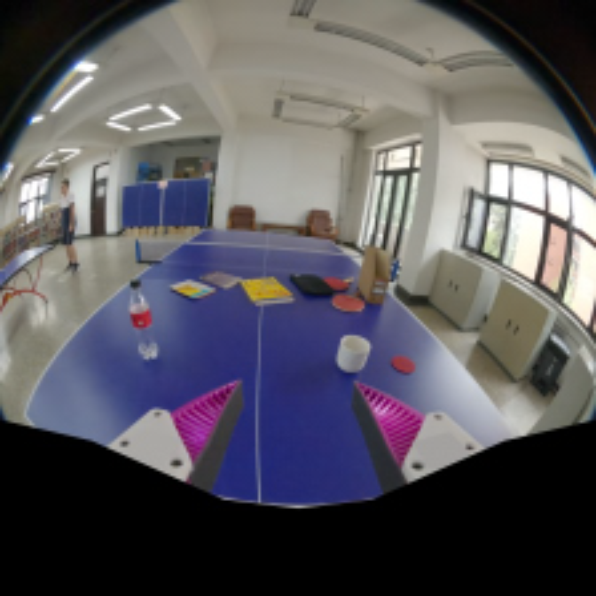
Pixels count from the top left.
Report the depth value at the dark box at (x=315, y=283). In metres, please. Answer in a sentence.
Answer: I'd estimate 1.31m.
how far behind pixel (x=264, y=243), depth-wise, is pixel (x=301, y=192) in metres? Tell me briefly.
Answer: Approximately 3.95m.
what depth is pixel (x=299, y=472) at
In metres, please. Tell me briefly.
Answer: 0.36m or so.
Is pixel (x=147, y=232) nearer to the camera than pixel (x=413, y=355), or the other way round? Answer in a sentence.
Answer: It's pixel (x=413, y=355).
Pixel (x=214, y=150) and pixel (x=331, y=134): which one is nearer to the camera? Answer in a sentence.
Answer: That would be pixel (x=331, y=134).
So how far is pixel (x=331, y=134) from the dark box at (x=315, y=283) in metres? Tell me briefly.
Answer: About 6.24m, straight-line.
